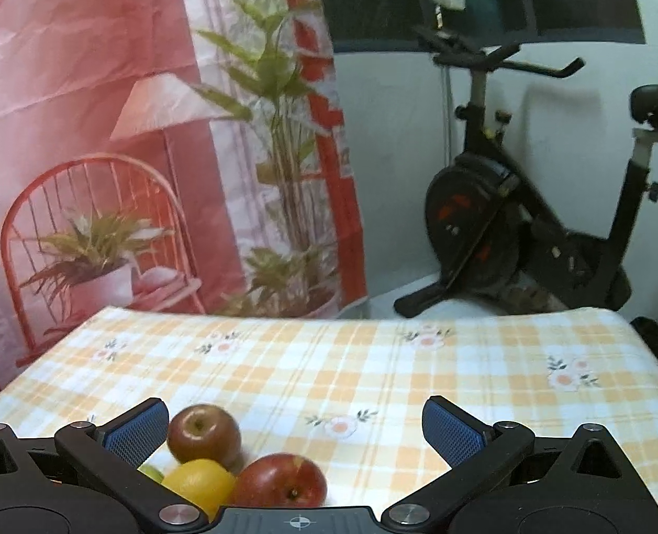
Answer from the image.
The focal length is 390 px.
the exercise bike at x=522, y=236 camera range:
116.1 centimeters
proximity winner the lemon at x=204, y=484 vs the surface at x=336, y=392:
the lemon at x=204, y=484
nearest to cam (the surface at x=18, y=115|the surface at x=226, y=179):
the surface at x=18, y=115
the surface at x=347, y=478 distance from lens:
28.5 centimeters
